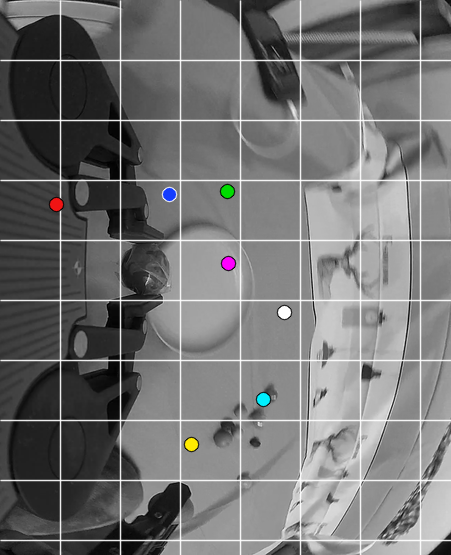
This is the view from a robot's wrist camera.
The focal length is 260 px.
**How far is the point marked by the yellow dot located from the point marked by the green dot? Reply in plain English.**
My estimate is 47.3 cm.

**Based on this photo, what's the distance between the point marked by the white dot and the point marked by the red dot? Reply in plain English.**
I get 53.5 cm.

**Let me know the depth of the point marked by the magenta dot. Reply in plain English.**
About 43.3 cm.

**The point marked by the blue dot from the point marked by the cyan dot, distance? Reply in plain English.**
About 46.7 cm, straight-line.

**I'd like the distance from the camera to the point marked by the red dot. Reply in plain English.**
5.0 cm.

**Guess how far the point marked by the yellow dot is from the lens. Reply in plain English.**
Maybe 41.1 cm.

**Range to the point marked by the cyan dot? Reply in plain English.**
Close to 52.3 cm.

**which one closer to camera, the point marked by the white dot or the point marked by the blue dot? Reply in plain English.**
The point marked by the blue dot, it seems.

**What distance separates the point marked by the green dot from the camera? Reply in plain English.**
It's roughly 42.6 cm from the lens.

